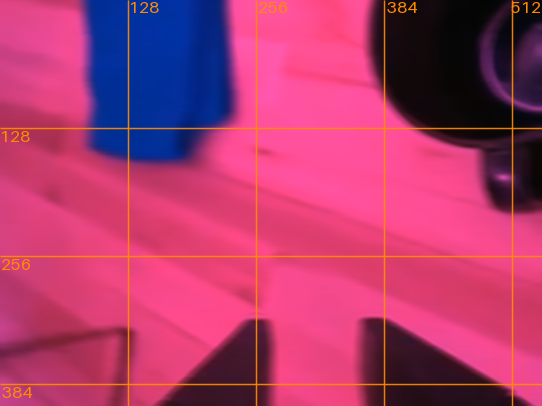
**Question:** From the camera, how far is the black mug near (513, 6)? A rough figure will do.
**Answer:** About 0.32 m

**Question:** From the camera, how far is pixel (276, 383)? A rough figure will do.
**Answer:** About 0.42 m

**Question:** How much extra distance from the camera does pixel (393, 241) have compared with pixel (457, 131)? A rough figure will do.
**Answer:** About 0.10 m

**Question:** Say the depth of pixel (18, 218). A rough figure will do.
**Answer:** About 0.62 m

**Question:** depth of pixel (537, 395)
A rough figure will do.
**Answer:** About 0.32 m

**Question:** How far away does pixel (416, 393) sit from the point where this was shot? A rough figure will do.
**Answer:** About 0.08 m

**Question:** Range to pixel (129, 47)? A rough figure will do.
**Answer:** About 0.50 m

